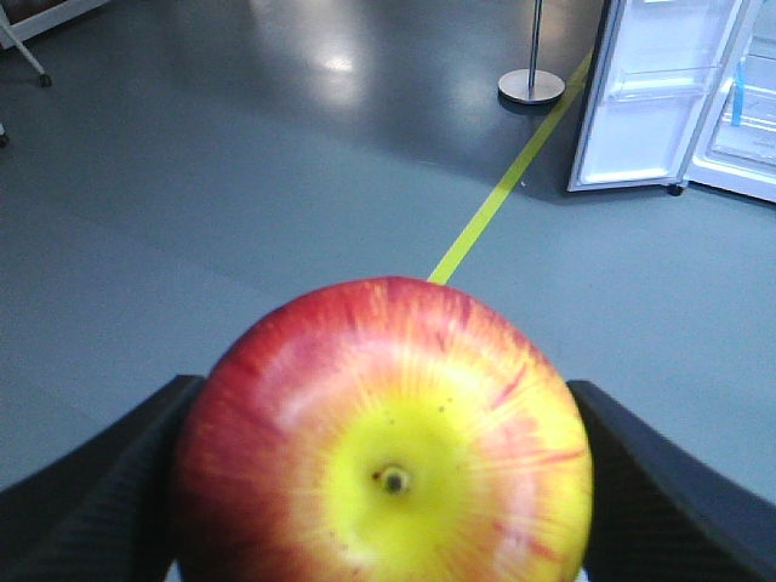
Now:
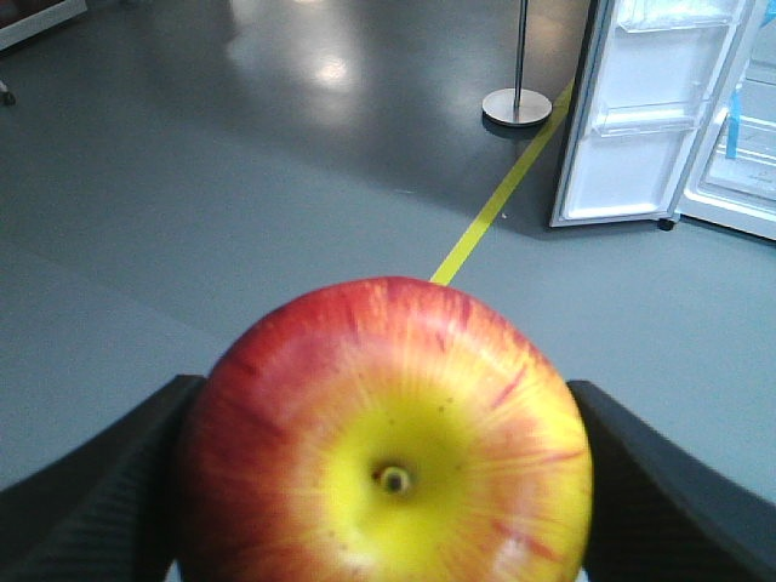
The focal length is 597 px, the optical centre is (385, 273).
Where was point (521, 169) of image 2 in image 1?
[537, 142]
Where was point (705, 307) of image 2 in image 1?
[713, 262]
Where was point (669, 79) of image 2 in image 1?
[681, 48]
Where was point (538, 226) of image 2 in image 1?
[556, 192]
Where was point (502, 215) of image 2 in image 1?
[521, 183]
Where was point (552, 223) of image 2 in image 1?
[570, 188]
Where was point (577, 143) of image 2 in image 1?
[595, 109]
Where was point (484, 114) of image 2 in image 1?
[500, 93]
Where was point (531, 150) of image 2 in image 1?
[547, 125]
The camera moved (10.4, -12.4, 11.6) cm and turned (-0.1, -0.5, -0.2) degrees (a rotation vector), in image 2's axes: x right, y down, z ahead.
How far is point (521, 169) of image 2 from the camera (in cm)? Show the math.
Match in image 1: (537, 142)
Lens distortion: small
Without the rotation = (537, 142) rotated by (0.1, 0.5, 0.2) degrees = (543, 141)
Parallax in y = 141 - 169 = -28 px
Pixels from centre = 141 - 273 = -132 px
Depth = (focal length × move down - pixels from centre × move ahead) / parallax = (597 × (-12.4) - (-132) × 11.6) / (-28) = (-7402.8 - (-1531.2)) / (-28) = -5871.6 / (-28) = 209.7 cm
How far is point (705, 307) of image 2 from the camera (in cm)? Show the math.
Match in image 1: (713, 262)
Lens distortion: small
Without the rotation = (713, 262) rotated by (0.1, 0.5, 0.2) degrees = (720, 262)
Parallax in y = 262 - 307 = -45 px
Pixels from centre = 262 - 273 = -11 px
Depth = (focal length × move down - pixels from centre × move ahead) / parallax = (597 × (-12.4) - (-11) × 11.6) / (-45) = (-7402.8 - (-127.6)) / (-45) = -7275.2 / (-45) = 161.7 cm
